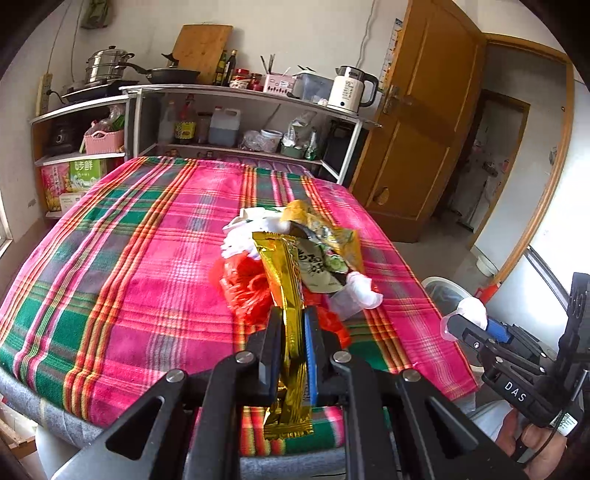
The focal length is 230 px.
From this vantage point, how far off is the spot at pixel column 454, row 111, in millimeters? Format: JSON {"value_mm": 965}
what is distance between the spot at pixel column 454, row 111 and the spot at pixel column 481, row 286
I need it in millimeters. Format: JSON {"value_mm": 1439}
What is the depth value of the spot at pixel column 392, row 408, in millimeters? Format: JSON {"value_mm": 58}
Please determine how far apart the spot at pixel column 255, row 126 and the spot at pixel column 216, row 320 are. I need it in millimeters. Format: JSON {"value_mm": 1313}
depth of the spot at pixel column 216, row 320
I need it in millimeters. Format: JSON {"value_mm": 190}
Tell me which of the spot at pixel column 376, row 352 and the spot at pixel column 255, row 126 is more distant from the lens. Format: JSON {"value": "spot at pixel column 255, row 126"}
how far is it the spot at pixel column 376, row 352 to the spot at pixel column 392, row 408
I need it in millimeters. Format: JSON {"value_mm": 159}
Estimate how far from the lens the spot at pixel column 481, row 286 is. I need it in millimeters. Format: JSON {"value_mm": 1462}
